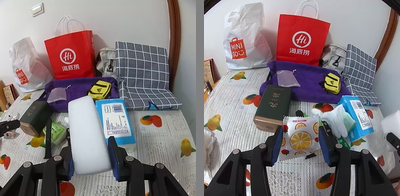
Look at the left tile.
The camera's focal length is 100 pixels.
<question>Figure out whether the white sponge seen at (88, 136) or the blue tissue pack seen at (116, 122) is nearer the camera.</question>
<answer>the white sponge</answer>
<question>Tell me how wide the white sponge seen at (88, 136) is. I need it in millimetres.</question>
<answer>35 mm</answer>
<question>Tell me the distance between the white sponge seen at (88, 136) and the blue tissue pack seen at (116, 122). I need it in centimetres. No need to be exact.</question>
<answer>17 cm</answer>
